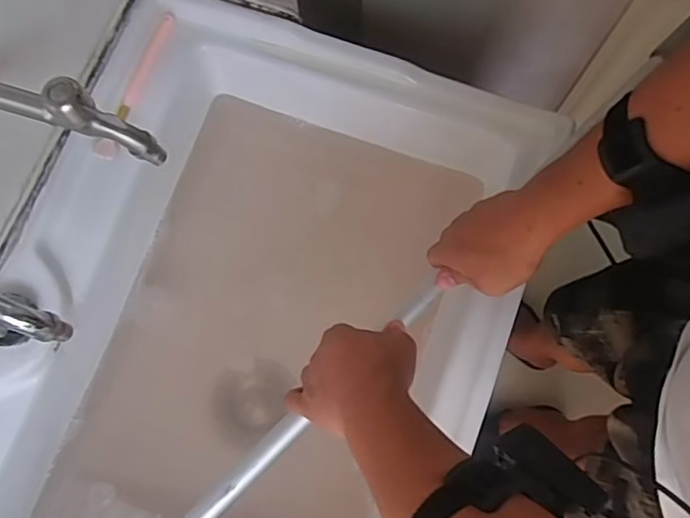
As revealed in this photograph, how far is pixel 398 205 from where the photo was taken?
727mm

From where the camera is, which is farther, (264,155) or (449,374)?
(264,155)

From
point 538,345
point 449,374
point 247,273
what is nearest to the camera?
point 449,374

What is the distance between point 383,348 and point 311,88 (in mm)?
349

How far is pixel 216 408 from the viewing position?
71.4 cm

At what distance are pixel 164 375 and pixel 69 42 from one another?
1.497ft

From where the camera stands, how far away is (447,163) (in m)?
0.711

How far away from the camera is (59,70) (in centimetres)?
77.3

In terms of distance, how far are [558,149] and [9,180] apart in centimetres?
56.6

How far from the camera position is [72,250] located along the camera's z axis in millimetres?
615

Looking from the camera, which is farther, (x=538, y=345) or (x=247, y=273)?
(x=538, y=345)

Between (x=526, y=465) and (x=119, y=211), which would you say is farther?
(x=119, y=211)

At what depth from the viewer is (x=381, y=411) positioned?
1.307 feet

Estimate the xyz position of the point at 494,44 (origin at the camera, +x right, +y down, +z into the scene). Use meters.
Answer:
(0.232, -0.332, 0.910)

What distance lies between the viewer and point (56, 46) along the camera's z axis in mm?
758

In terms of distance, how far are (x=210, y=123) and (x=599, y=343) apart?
0.575m

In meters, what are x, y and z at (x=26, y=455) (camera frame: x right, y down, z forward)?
(-0.348, 0.215, 0.632)

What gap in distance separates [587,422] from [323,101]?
2.537ft

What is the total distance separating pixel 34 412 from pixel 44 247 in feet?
0.573

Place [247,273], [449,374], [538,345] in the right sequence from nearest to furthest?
[449,374]
[247,273]
[538,345]

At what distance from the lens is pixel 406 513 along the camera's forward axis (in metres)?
0.334

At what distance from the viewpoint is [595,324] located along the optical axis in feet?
2.421

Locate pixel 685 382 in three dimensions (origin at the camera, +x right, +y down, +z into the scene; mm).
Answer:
(271, 99, 472)
